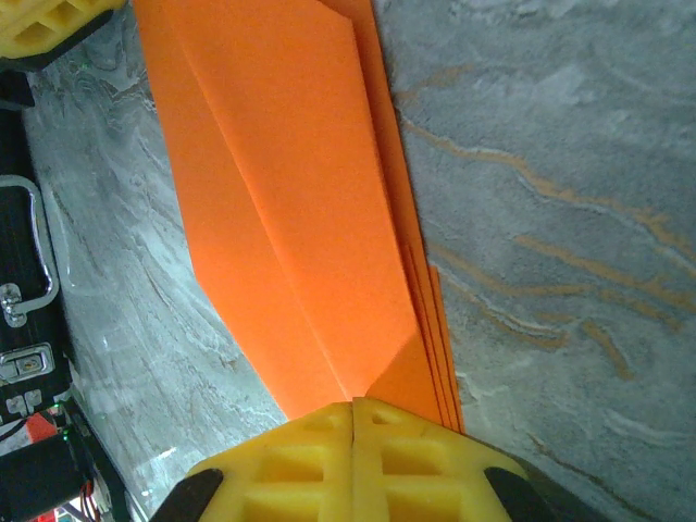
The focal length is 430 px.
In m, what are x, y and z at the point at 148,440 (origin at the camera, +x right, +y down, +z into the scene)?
(-0.115, 0.103, 0.241)

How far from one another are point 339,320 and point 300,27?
0.06 m

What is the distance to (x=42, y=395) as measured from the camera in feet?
1.16

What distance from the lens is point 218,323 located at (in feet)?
0.46

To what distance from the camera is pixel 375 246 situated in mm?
79

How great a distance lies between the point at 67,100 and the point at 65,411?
33.8 centimetres

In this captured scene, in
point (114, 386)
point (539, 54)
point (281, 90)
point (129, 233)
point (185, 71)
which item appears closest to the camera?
point (539, 54)

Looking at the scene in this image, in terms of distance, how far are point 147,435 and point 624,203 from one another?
10.40 inches

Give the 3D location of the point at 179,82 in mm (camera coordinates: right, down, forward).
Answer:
(-50, -52, 123)

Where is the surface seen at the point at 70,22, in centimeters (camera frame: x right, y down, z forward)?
(-8.7, -7.5, 13.1)

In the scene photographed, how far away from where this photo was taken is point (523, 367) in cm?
6.5

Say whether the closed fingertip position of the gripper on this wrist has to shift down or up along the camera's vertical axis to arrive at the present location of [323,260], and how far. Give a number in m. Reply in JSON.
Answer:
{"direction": "up", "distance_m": 0.036}

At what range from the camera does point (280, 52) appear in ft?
0.28

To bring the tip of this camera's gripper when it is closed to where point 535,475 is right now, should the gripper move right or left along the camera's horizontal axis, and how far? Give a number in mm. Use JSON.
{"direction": "right", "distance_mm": 29}

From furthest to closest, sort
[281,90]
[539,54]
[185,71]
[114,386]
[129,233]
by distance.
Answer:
[114,386], [129,233], [185,71], [281,90], [539,54]

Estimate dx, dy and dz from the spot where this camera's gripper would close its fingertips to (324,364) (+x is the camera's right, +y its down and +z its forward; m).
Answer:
(-0.007, -0.011, 0.006)

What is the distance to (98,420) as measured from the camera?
0.35m

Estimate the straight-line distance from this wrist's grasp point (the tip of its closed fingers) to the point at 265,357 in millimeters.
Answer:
37

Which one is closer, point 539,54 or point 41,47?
point 539,54

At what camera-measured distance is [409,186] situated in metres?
0.07

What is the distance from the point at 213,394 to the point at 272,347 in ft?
0.18

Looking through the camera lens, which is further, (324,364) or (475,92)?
(324,364)

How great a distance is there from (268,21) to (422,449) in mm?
87

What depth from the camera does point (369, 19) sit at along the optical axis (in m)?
0.07

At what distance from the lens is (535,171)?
58mm

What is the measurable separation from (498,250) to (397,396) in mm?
37

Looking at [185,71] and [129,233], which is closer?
[185,71]
